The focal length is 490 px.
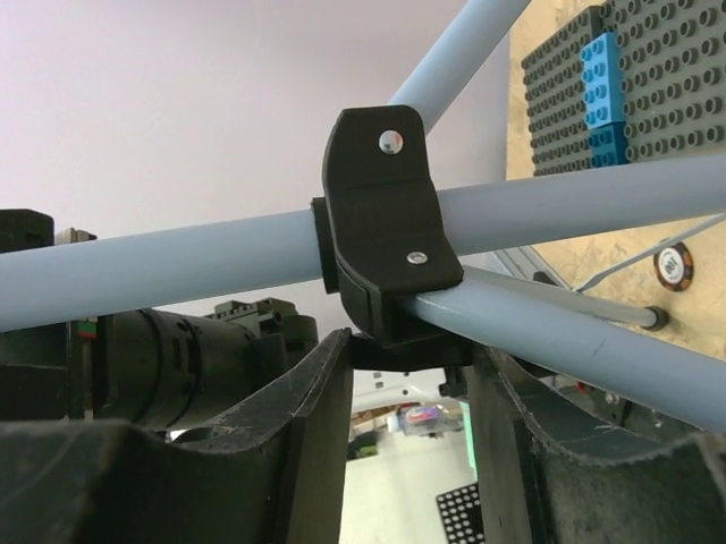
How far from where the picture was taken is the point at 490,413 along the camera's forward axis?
0.350 ft

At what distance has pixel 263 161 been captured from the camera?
65.4cm

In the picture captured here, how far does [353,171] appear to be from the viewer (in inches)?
4.85

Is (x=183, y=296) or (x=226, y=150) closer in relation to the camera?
(x=183, y=296)

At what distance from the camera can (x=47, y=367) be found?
14.9 centimetres

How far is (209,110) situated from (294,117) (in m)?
0.100

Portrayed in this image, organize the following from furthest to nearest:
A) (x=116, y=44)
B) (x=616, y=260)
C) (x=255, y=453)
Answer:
1. (x=116, y=44)
2. (x=616, y=260)
3. (x=255, y=453)

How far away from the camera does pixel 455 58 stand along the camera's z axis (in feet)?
0.423

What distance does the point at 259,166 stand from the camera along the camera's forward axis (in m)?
0.656

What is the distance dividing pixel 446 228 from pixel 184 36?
56.0 cm

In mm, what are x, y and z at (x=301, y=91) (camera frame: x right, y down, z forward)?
(-75, -223, 619)

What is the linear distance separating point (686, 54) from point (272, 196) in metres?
0.510

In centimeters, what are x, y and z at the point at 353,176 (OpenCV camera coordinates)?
(-0.2, -2.4, 12.3)

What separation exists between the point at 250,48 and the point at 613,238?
1.495ft

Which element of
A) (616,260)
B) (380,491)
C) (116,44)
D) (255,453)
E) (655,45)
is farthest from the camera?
(380,491)

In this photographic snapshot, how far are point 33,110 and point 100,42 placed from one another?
0.364ft

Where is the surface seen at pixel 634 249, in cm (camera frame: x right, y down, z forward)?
(22.6, -1.9, 38.8)

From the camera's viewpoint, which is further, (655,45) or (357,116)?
(655,45)

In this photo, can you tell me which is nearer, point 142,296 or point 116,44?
point 142,296

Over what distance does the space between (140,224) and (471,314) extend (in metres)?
0.650

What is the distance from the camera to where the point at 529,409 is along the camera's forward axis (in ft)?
0.279

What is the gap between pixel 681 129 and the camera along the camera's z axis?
28.9 centimetres

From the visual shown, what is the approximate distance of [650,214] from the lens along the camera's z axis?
5.16 inches
